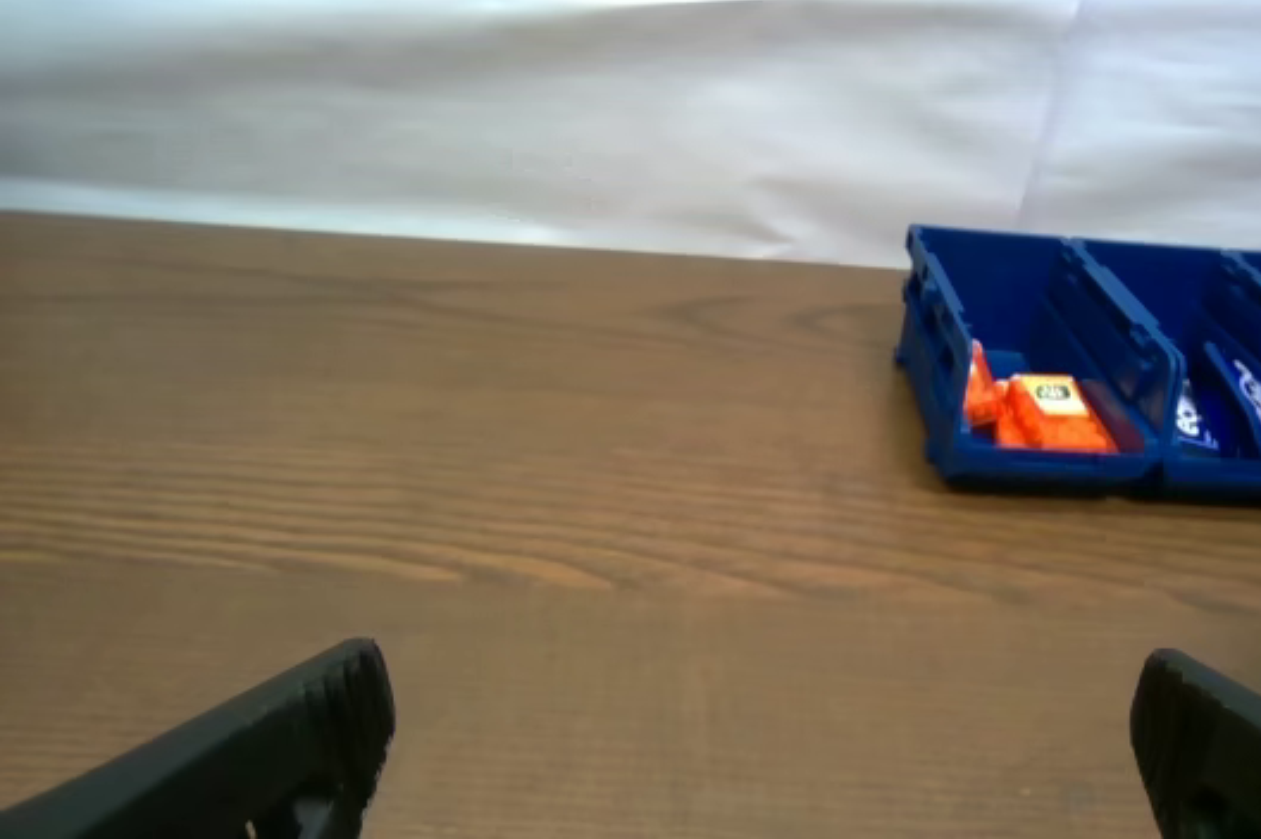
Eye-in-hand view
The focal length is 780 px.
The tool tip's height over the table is 16.2 cm.
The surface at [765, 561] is 0.0 cm above the table.
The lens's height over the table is 24.6 cm.
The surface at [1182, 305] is 4.6 cm above the table.
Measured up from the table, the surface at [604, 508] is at 0.0 cm.
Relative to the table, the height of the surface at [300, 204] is 2.4 cm.
